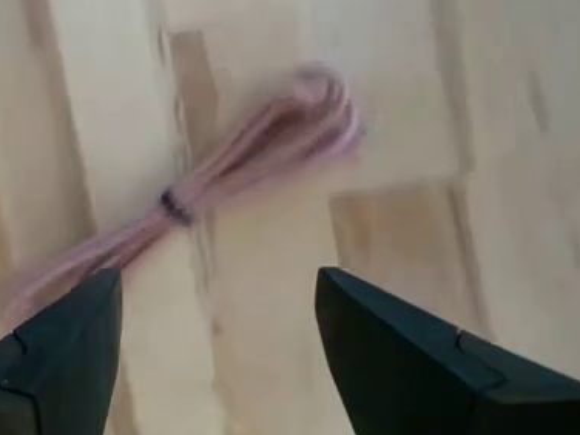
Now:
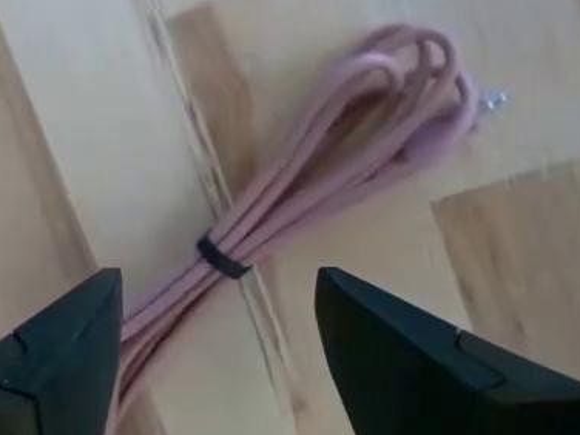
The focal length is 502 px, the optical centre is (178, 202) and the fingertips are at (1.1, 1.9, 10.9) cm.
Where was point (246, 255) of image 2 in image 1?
[196, 211]
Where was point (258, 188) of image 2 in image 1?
[208, 164]
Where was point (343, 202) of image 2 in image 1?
[267, 185]
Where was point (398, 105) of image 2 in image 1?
[310, 123]
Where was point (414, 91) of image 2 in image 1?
[319, 115]
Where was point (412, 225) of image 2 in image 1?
[313, 210]
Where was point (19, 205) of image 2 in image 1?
[42, 149]
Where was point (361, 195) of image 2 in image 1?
[277, 181]
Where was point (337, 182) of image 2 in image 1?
[260, 168]
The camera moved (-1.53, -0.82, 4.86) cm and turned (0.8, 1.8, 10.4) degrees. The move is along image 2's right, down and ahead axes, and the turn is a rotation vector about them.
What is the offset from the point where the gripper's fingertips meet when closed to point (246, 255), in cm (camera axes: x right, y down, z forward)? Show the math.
In image 1: (196, 211)
Lens distortion: small
Corrected for the turn = (196, 211) rotated by (-0.8, -1.8, -10.4) degrees = (182, 216)
Disparity in x = 182 − 246 = -64 px
Pixels from centre = 182 − 178 = 4 px
Depth = (focal length × move right − pixels from centre × move ahead) / disparity = (502 × (-1.53) − 4 × 4.86) / (-64) = (-768.06 − 19.44) / (-64) = -787.5 / (-64) = 12.3 cm
Right of the camera = (x − centre x) × depth / focal length = (246 − 178) × 12.3 / 502 = 1.7 cm
Down from the camera = (y − centre y) × depth / focal length = (255 − 202) × 12.3 / 502 = 1.3 cm
From the fingertips = (right, down, depth) − fingertips = (1.7, 1.3, 12.3) − (1.1, 1.9, 10.9) = (0.6, -0.6, 1.4) cm
Would the fingertips close on that exact spot? maybe
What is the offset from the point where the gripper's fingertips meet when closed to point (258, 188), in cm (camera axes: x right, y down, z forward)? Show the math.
In image 1: (208, 164)
Lens distortion: small
Corrected for the turn = (208, 164) rotated by (-0.8, -1.8, -10.4) degrees = (186, 168)
Disparity in x = 186 − 258 = -72 px
Pixels from centre = 186 − 178 = 8 px
Depth = (focal length × move right − pixels from centre × move ahead) / disparity = (502 × (-1.53) − 8 × 4.86) / (-72) = (-768.06 − 38.88) / (-72) = -806.94 / (-72) = 11.2 cm
Right of the camera = (x − centre x) × depth / focal length = (258 − 178) × 11.2 / 502 = 1.8 cm
Down from the camera = (y − centre y) × depth / focal length = (188 − 202) × 11.2 / 502 = -0.3 cm
From the fingertips = (right, down, depth) − fingertips = (1.8, -0.3, 11.2) − (1.1, 1.9, 10.9) = (0.7, -2.2, 0.3) cm
Would the fingertips close on that exact spot? no
